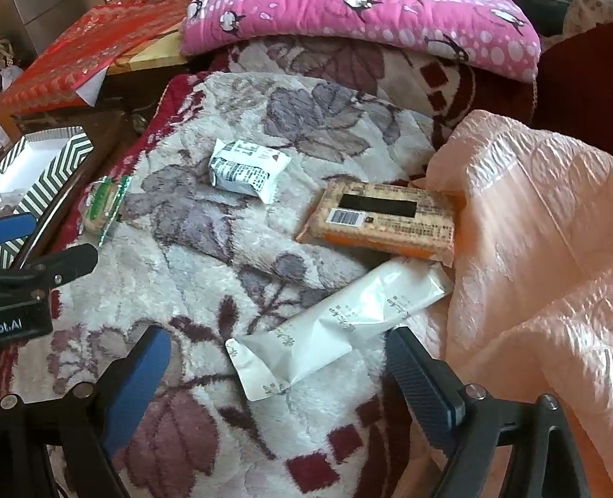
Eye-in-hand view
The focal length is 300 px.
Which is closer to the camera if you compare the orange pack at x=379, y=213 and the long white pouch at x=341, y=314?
the long white pouch
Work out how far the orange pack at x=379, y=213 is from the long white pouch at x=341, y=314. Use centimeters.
~7.9cm
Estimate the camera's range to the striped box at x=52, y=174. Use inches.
~9.7in
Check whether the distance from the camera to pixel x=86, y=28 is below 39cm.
no
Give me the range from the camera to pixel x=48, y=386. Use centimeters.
~15.9cm
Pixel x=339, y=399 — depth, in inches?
~7.0in
